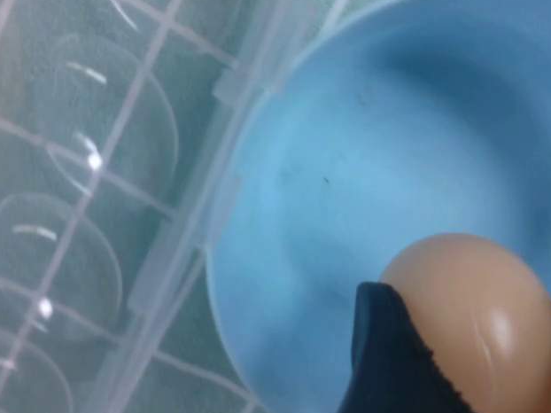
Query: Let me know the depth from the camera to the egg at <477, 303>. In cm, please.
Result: 11.0
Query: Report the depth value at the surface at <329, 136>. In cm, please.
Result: 16.4
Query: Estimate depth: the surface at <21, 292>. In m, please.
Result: 0.179
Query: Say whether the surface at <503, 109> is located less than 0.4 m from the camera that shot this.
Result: Yep.
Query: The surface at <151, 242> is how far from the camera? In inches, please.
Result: 6.9
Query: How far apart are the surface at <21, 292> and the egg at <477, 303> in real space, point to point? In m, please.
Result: 0.143
